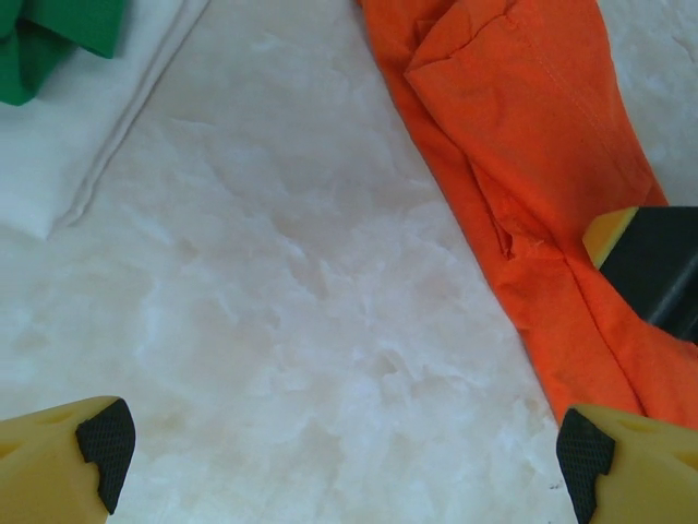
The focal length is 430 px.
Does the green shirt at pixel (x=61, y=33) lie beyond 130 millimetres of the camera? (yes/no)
Yes
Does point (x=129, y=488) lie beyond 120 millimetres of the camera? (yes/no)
Yes
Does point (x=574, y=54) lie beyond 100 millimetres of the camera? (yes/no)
Yes
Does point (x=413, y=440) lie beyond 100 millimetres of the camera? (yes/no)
Yes
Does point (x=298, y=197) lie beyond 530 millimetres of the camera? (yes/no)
No
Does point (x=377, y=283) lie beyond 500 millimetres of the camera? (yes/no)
No
